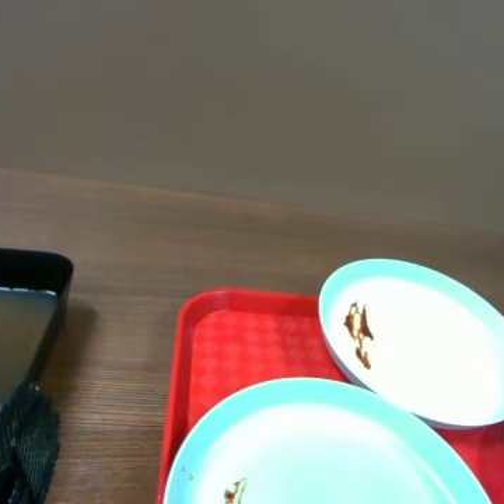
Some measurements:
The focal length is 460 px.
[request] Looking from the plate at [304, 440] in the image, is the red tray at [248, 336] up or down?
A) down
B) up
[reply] B
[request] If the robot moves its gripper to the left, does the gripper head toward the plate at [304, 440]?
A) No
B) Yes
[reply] A
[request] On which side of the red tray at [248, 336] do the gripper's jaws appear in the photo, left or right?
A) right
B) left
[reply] A
